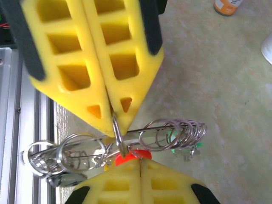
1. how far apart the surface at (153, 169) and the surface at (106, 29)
Roughly 63 millimeters.
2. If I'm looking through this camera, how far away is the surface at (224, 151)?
Roughly 265 millimeters.
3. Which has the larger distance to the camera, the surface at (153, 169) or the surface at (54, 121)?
The surface at (54, 121).
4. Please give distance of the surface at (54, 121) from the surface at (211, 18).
Roughly 393 millimeters.
